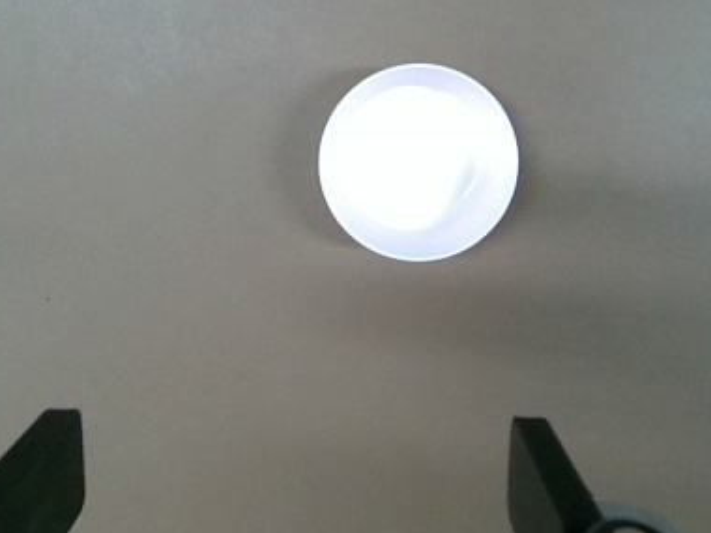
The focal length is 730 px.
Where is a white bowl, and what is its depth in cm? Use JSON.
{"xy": [418, 146], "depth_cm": 46.4}
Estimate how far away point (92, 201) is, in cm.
48.8
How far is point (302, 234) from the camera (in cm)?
48.7
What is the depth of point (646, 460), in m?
0.495
